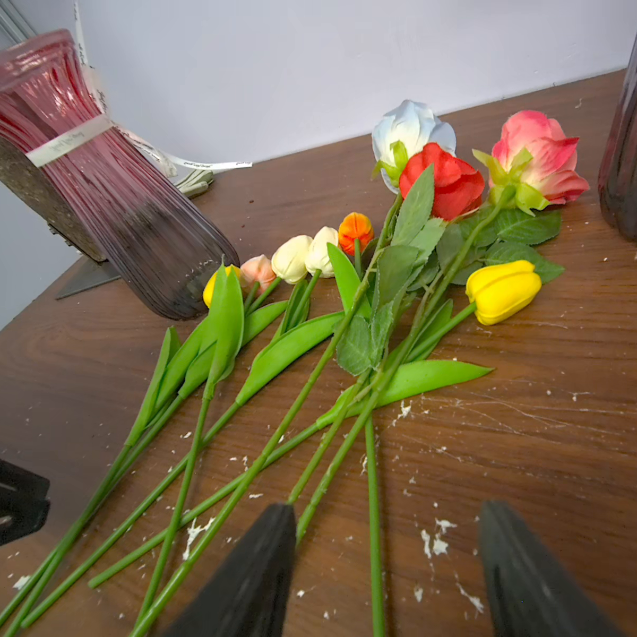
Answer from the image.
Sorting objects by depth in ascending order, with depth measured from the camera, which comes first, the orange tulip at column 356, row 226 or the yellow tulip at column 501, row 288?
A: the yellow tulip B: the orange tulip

A: the yellow tulip

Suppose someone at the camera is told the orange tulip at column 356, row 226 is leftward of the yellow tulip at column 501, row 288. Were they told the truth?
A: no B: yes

B: yes

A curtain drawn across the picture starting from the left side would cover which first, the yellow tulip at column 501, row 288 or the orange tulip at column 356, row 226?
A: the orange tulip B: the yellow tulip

A: the orange tulip

